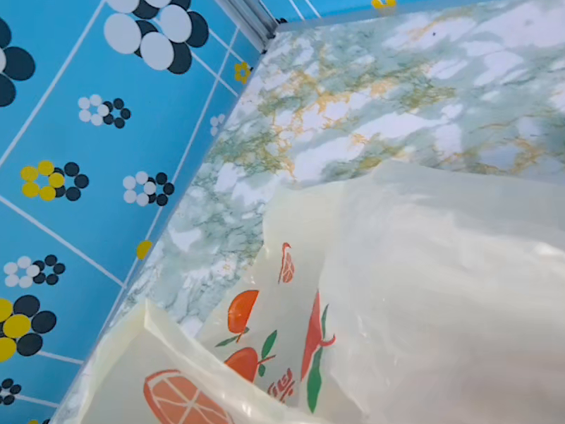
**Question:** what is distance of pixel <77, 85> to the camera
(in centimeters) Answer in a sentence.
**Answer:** As far as I can tell, pixel <77, 85> is 65.6 cm from the camera.

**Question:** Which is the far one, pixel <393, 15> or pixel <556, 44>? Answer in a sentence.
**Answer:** Of pixel <393, 15> and pixel <556, 44>, the one with the larger depth is pixel <393, 15>.

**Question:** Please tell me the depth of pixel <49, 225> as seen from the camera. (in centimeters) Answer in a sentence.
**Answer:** Pixel <49, 225> lies at roughly 65.9 cm from the camera.

